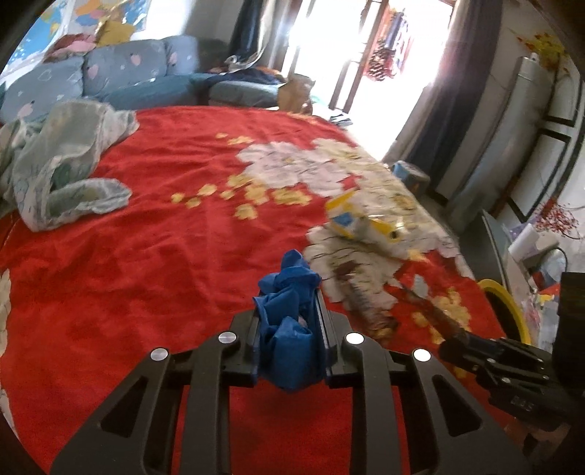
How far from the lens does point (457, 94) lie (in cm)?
117.4

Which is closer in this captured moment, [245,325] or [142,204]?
[245,325]

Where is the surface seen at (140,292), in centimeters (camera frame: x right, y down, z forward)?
(-10.8, 3.8, 13.2)

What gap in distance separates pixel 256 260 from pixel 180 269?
63 millimetres

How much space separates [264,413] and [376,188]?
0.322 meters

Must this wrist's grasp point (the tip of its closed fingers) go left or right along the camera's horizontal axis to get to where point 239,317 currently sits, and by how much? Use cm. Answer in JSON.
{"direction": "left", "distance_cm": 2.2}

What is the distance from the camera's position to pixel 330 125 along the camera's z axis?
0.533 metres

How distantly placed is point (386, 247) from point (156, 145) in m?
0.345

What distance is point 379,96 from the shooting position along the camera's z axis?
88.00 inches

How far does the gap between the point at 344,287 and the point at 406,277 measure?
8.0 cm

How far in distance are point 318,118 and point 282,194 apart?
432 millimetres

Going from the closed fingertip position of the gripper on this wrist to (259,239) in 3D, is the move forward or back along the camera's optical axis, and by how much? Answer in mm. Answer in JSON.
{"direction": "forward", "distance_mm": 71}

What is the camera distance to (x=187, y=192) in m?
0.219

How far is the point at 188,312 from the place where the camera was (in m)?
0.135

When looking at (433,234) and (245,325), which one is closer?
(245,325)

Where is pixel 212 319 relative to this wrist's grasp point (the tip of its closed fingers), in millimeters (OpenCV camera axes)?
(-52, 19, 7)

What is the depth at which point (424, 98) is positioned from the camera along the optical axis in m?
1.384

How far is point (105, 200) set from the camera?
6.95 inches

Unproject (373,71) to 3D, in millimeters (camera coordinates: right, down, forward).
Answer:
(1051, -2143, 2112)

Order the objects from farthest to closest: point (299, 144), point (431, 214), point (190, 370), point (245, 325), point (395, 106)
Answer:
point (395, 106), point (431, 214), point (299, 144), point (245, 325), point (190, 370)

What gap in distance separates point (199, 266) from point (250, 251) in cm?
4.6

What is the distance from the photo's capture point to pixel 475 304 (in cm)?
20.7

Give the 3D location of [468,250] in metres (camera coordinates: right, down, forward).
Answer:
(1.027, 0.062, 1.005)

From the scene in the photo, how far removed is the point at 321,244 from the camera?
8.46 inches

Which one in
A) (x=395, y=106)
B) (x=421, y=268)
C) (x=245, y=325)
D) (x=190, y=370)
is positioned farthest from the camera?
(x=395, y=106)

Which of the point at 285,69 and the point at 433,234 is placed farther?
the point at 285,69

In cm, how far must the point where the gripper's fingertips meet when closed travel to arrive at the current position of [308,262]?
7.0
